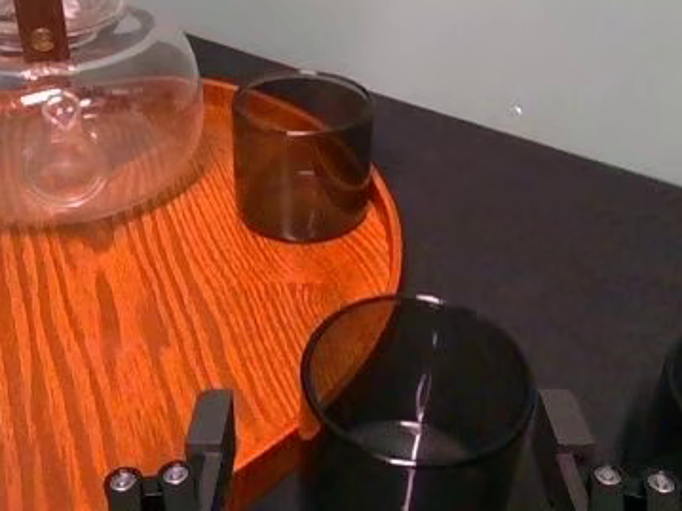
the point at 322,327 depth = 0.227 meters
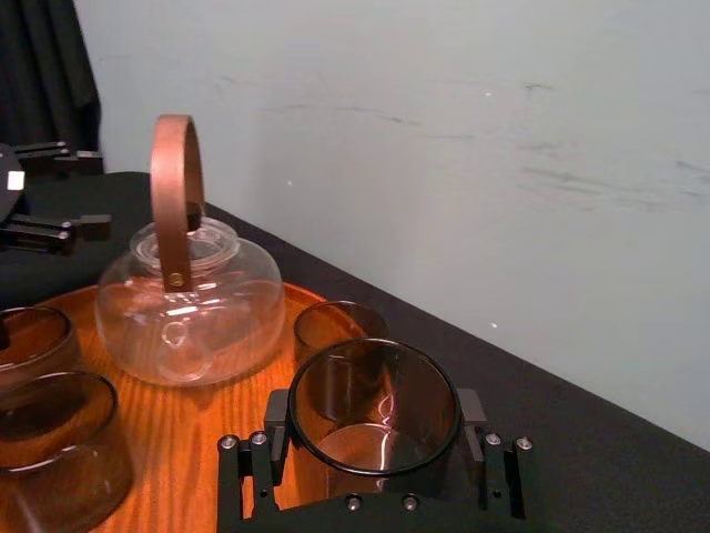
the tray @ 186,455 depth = 0.272 meters
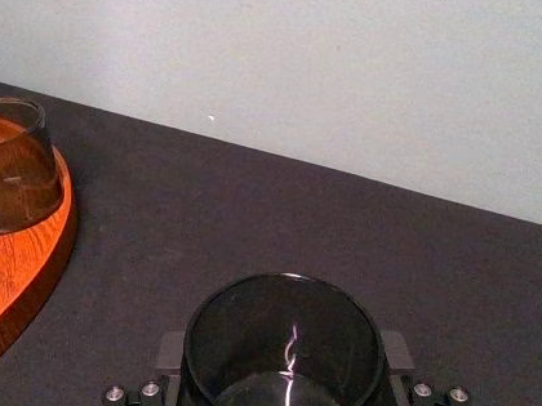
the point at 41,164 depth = 0.296 meters
